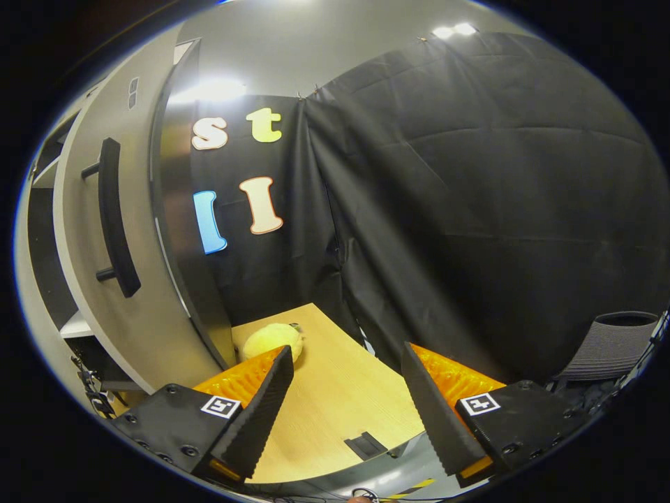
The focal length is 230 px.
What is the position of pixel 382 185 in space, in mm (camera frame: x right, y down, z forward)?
(179, -289, 811)

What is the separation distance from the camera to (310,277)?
1.184 metres

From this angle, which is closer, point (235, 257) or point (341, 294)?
point (235, 257)

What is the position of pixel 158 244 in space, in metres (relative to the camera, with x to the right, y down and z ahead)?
(-0.284, -0.015, 0.275)

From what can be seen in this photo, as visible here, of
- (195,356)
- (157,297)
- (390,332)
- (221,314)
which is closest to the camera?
(157,297)

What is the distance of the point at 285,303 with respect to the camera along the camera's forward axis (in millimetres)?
1143

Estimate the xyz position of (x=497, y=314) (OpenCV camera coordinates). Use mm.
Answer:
(494, 217, 522)

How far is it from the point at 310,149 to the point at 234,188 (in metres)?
0.506

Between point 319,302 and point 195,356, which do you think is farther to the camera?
point 319,302

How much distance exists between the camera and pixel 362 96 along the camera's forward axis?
771 millimetres

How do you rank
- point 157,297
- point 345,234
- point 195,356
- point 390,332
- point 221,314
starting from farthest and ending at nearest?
point 345,234 → point 390,332 → point 221,314 → point 195,356 → point 157,297

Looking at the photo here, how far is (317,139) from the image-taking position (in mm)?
1102

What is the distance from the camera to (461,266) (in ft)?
2.008

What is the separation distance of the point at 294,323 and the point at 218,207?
64.7cm

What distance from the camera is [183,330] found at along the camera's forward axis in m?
0.291

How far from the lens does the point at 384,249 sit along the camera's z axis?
862 mm

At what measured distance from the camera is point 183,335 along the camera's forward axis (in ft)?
0.940

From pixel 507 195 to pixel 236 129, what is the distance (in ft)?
3.955

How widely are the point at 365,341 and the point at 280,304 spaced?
49.3 centimetres

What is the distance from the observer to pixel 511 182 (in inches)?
16.82

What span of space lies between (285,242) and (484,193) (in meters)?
0.940

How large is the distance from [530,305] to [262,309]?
3.654 feet

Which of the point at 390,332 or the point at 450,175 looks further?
the point at 390,332
